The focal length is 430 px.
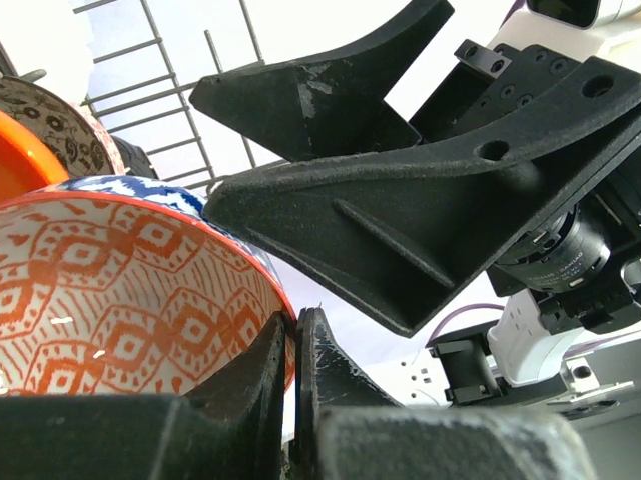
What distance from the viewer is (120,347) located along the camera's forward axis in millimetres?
171

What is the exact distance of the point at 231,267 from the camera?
15.9cm

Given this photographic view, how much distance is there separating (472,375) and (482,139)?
0.393m

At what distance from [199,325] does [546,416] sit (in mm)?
152

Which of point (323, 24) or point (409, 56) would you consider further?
point (323, 24)

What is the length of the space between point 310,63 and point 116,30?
1.317ft

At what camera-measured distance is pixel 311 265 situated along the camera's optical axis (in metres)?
0.134

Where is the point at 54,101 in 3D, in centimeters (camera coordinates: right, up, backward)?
(-14.3, 7.4, -23.1)

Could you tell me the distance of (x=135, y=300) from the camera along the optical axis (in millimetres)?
171

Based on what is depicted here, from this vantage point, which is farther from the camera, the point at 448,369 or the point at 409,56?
the point at 448,369

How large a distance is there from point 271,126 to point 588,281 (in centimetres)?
19.2

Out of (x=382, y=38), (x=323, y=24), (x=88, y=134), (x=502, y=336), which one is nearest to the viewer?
(x=382, y=38)

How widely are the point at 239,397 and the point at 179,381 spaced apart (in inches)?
4.43

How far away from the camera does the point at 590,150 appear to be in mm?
122

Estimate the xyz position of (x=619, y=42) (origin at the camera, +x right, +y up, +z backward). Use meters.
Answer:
(0.110, 0.073, -0.157)

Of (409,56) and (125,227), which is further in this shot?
(409,56)

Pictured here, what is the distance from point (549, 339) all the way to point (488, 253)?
0.276 metres

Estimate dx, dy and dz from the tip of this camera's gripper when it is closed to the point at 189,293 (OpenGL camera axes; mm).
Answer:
(-44, 6, -19)

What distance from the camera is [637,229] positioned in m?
0.212

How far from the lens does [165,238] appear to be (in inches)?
6.28

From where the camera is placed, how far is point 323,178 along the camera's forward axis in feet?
0.396

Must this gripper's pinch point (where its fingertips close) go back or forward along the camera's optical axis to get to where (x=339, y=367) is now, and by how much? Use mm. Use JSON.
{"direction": "back", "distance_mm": 57}

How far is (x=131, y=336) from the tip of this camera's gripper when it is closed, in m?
0.074

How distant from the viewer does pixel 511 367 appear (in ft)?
1.383

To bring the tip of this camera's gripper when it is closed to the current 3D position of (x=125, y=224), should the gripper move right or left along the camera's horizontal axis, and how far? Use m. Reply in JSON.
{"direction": "left", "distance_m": 0.064}

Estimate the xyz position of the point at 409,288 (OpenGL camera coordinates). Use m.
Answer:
(0.030, -0.017, -0.147)

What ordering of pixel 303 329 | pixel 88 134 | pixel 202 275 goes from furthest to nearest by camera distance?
pixel 88 134
pixel 202 275
pixel 303 329
